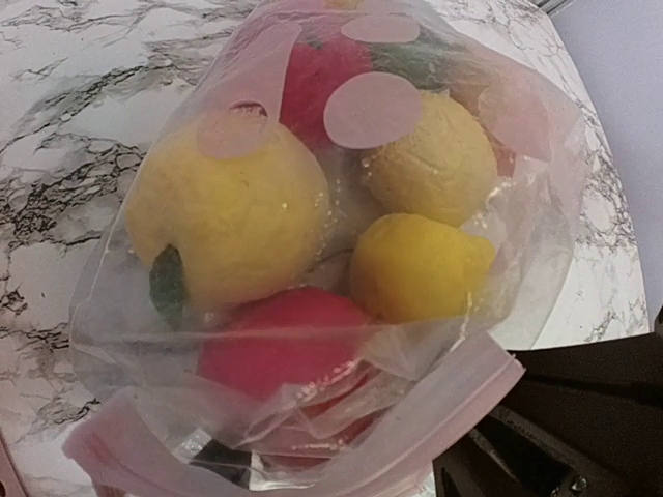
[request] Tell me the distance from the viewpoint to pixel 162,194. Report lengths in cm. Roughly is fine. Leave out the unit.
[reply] 10
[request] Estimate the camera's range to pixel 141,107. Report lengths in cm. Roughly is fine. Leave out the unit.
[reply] 16
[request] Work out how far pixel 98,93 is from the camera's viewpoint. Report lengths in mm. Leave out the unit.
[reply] 147
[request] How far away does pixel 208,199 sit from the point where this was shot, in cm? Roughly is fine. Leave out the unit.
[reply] 10
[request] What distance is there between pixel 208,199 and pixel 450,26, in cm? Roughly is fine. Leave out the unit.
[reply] 32
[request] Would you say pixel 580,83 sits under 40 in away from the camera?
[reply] yes
